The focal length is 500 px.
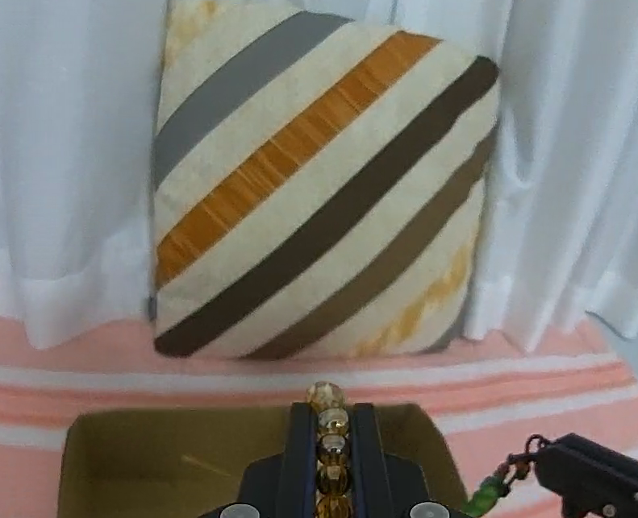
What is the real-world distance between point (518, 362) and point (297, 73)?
48.5 centimetres

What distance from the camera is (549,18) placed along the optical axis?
0.481 meters

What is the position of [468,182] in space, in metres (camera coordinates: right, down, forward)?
(0.174, -0.091, 0.562)

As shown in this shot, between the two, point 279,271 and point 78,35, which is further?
point 279,271

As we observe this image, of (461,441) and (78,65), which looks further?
(461,441)

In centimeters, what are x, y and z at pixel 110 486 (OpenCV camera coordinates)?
(-17.7, 19.0, 36.3)

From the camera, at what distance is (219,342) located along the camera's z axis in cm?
52.8

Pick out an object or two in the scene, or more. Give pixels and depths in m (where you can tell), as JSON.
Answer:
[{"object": "diagonally striped cushion", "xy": [325, 185], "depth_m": 0.486}, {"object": "open cardboard box", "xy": [139, 467], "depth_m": 0.367}, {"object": "green charm", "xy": [486, 495]}, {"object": "amber bead strand", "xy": [333, 483]}]

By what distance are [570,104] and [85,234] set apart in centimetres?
57.5

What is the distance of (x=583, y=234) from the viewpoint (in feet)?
1.946

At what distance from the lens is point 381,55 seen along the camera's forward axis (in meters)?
0.485

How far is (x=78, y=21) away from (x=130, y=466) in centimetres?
38.2

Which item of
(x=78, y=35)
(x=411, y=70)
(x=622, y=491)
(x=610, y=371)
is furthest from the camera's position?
(x=610, y=371)

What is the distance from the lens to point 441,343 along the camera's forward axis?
0.628m

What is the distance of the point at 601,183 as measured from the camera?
1.829 ft

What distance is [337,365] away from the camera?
1.904 feet

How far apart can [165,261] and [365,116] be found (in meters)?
0.251

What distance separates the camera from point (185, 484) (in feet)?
1.271
